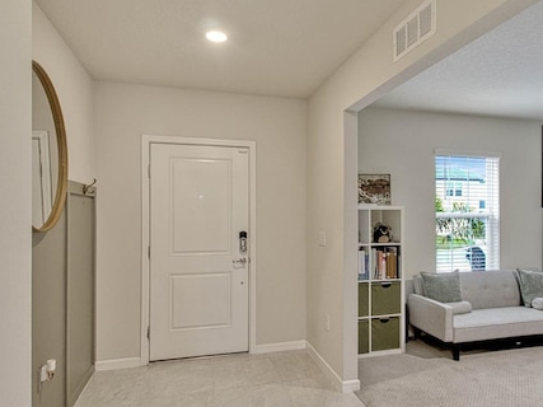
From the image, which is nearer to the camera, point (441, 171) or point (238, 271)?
point (238, 271)

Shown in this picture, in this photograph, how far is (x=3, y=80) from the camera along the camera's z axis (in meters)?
0.91

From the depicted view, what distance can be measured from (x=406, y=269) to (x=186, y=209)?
250cm

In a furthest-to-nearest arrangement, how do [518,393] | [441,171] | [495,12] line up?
1. [441,171]
2. [518,393]
3. [495,12]

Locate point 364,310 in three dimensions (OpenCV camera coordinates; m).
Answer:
(0.91, 1.05, 3.60)

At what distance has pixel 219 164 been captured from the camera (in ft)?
12.2

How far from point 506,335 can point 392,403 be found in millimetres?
1686

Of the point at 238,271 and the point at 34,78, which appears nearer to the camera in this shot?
the point at 34,78

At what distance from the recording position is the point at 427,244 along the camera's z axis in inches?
168

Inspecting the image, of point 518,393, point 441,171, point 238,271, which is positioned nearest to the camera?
point 518,393

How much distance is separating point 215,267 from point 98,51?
201 cm

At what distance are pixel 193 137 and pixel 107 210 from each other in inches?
39.5

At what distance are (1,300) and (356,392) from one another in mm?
2590

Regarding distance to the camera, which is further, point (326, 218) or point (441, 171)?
point (441, 171)

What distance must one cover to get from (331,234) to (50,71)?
7.37ft

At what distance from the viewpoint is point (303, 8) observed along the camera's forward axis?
7.25 ft

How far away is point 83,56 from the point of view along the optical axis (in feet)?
9.88

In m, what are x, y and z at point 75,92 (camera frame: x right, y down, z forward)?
(-1.44, -0.83, 3.01)

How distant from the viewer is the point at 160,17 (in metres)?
2.38

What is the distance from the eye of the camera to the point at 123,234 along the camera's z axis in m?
3.52

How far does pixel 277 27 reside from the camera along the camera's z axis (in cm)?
244

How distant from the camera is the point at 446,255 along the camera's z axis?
4.39 metres

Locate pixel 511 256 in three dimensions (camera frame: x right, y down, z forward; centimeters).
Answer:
(302, 66, 448)
